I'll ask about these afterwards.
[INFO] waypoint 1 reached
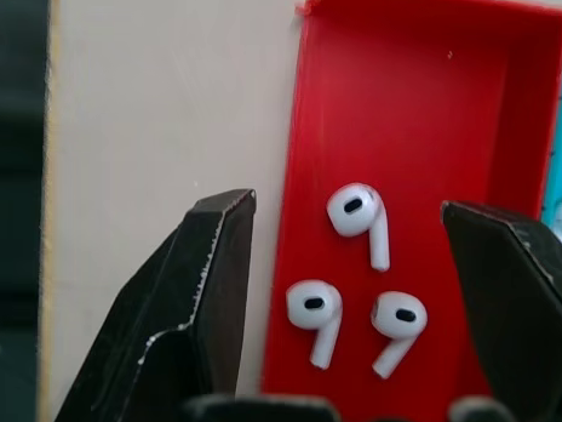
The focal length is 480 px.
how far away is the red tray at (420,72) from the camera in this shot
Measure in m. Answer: 0.143 meters
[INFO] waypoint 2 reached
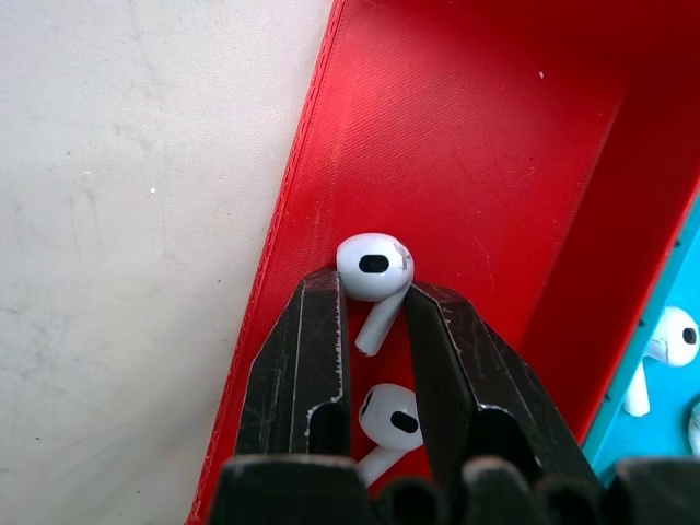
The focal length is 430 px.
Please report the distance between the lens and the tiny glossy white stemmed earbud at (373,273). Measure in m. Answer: 0.091 meters
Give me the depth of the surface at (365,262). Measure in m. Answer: 0.093 meters
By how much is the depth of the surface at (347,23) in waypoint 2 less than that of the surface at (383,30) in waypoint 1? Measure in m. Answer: 0.043 meters
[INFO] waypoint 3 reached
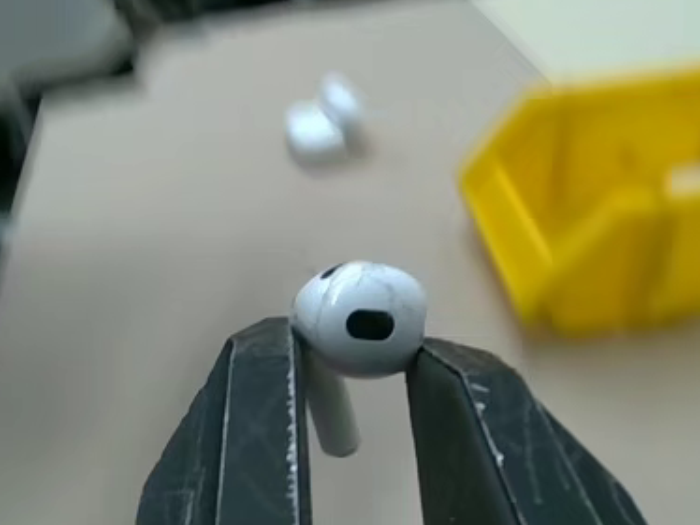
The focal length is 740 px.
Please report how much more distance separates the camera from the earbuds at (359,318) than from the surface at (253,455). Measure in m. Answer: 0.028 meters
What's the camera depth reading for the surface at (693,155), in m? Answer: 0.396 meters
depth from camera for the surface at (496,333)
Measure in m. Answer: 0.342 meters
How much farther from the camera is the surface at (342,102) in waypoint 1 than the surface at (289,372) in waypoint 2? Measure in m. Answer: 0.078 meters
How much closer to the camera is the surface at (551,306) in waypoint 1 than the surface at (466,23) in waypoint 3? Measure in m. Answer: 0.603 meters
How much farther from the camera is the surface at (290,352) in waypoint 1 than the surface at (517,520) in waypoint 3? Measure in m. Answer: 0.093 meters
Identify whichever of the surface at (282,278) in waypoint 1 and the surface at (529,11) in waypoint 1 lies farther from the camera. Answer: the surface at (282,278) in waypoint 1
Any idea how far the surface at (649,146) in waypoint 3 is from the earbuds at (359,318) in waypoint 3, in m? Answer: 0.339 meters
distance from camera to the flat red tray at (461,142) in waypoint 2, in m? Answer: 0.105 meters
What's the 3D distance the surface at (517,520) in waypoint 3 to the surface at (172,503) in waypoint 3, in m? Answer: 0.029 meters
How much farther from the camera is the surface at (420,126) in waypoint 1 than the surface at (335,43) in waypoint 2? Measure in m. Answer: 0.049 meters
